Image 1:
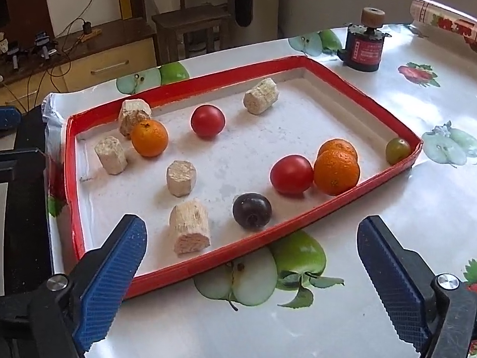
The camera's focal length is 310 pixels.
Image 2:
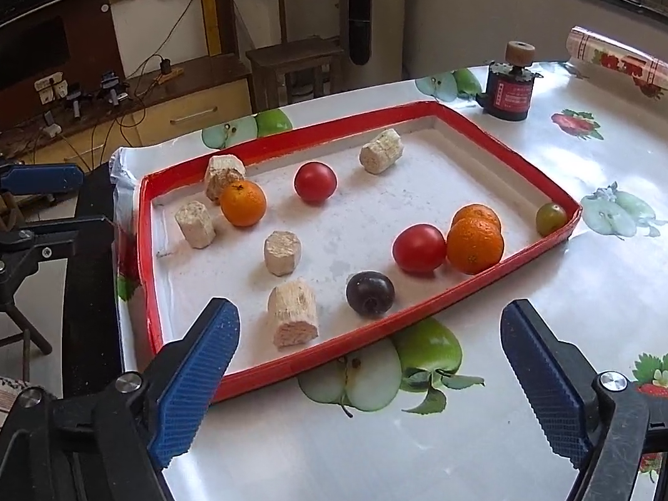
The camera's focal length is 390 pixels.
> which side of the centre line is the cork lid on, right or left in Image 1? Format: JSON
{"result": "right"}
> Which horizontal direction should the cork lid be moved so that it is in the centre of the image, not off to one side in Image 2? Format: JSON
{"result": "left"}
